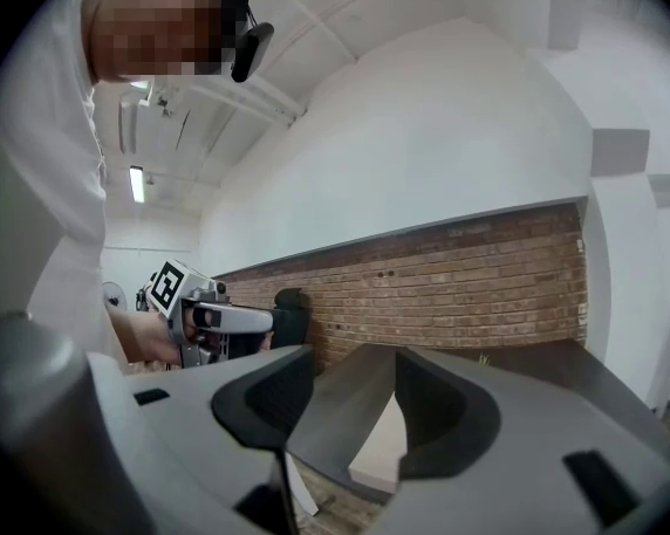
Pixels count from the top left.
[request] Depth of the spot at (286, 189) from the viewer? Tell me briefly.
[reply] Looks like 58.2 in.
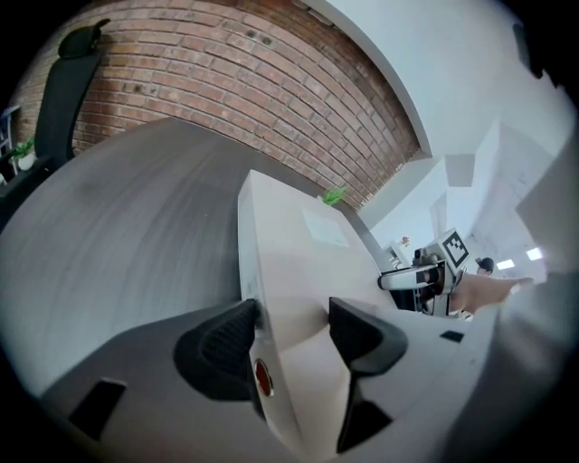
[request] Depth of the spot at (223, 145) from the viewer? Tell me briefly.
[reply] Looks like 16.7 in.
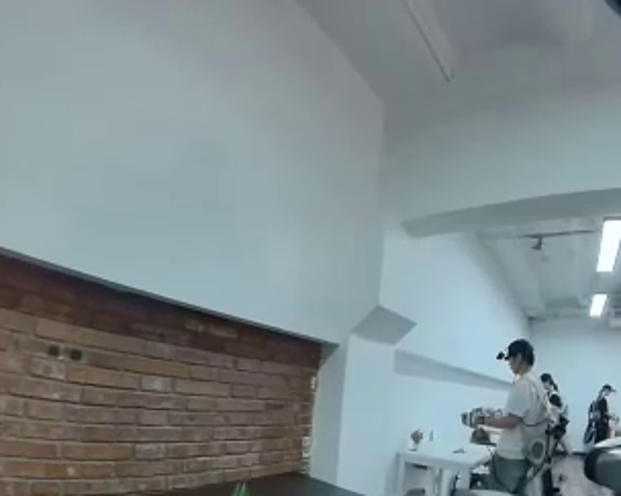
[request] Depth of the spot at (207, 464) from the viewer? Tell me briefly.
[reply] Looks like 42.1 in.
